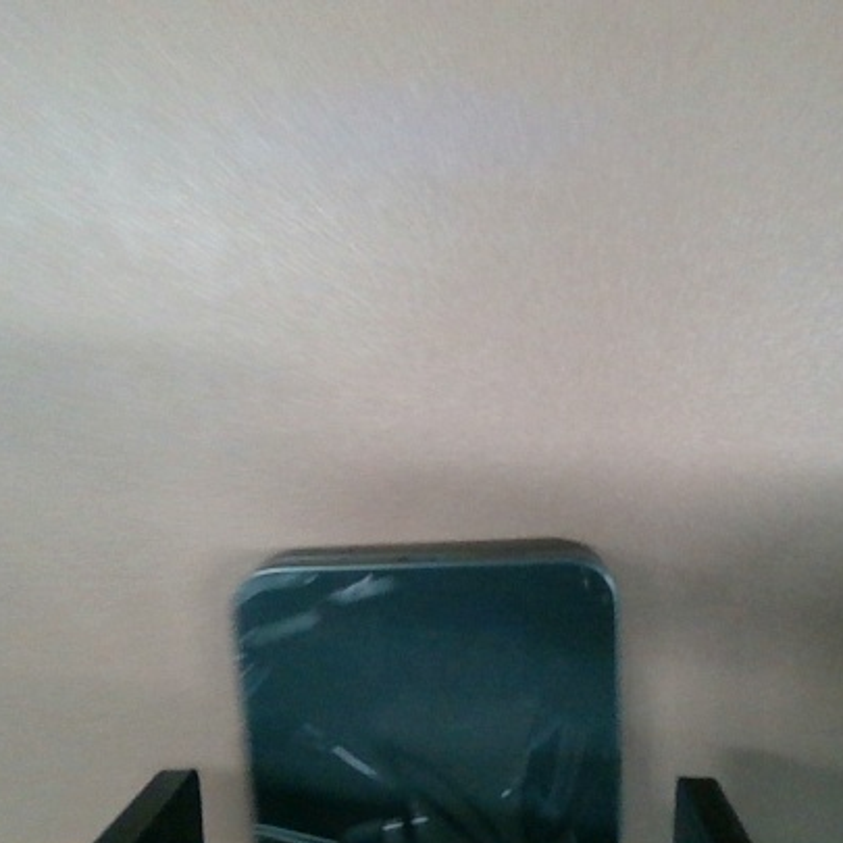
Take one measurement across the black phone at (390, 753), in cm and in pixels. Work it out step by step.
Physical span ~ 7.2 cm
Edges: (248, 758), (618, 747)
Span in pixels = sqrt((618 - 248)**2 + (758 - 747)**2) = 370 px
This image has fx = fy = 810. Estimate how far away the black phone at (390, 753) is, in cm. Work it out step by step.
Depth = focal length * physical span / span in pixels = 810 * 7.2 / 370 = 15.8 cm
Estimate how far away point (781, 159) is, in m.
0.155
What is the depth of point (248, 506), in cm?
16.5
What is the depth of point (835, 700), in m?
0.170
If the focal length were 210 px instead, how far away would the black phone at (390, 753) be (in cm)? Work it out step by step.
Depth = focal length * physical span / span in pixels = 210 * 7.2 / 370 = 4.1 cm
